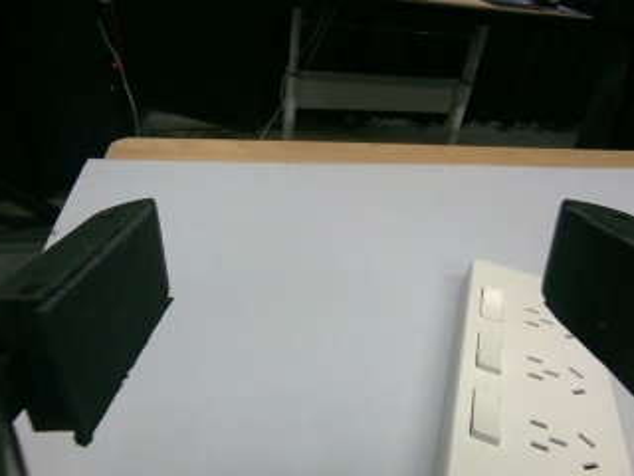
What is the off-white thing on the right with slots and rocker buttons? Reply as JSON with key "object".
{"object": "power strip"}
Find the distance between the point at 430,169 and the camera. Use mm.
515
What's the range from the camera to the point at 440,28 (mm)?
2037
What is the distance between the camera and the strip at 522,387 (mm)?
239
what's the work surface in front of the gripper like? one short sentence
It's a flat, plain white tabletop with a light wood-coloured edge at the back.
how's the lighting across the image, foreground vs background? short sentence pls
The foreground is fairly well lit, while the background is dark.
